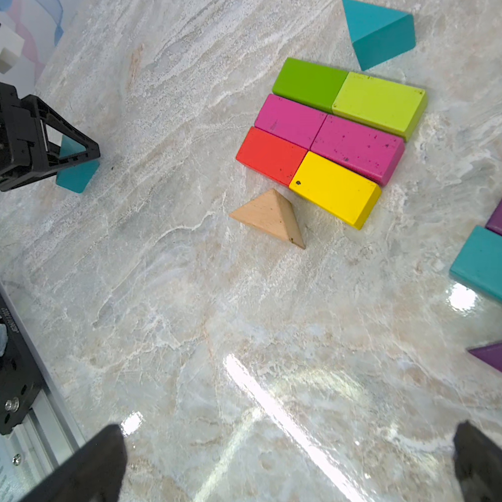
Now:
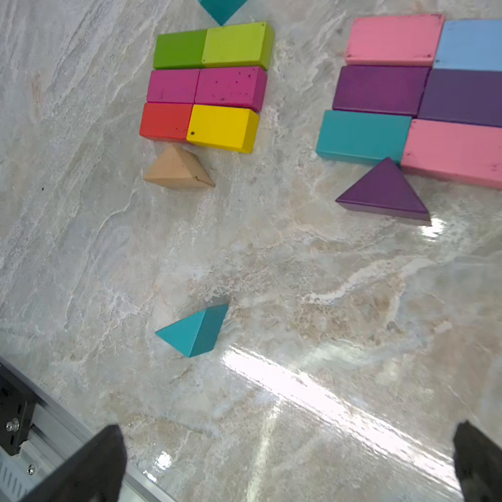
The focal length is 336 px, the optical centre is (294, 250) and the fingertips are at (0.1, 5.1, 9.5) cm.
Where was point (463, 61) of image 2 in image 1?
out of view
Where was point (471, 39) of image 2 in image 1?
out of view
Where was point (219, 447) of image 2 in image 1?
out of view
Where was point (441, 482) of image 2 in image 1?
out of view
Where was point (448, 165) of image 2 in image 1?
out of view
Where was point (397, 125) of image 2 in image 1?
out of view
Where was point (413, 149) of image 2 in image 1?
out of view
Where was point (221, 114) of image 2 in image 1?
[338, 175]
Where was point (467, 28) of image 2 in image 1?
out of view
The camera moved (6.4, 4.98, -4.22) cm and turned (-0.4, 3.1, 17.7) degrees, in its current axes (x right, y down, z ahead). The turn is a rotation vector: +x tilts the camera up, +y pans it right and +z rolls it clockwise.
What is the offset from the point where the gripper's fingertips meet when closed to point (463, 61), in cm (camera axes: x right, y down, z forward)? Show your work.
Same point in image 1: out of view, so can't triangulate
Estimated depth ≈ 20.8 cm
Right of the camera ≈ 10.5 cm
Down from the camera ≈ -11.0 cm
Offset = (right, down, depth) - fingertips = (10.5, -11.0, 20.8) - (0.1, 5.1, 9.5) = (10.4, -16.1, 11.3) cm
Between the fingers? no
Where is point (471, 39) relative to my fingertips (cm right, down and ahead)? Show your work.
Same point in image 1: out of view, so can't triangulate
Estimated depth ≈ 20.7 cm
Right of the camera ≈ 11.0 cm
Down from the camera ≈ -12.2 cm
Offset = (right, down, depth) - fingertips = (11.0, -12.2, 20.7) - (0.1, 5.1, 9.5) = (10.9, -17.3, 11.2) cm
Between the fingers? no
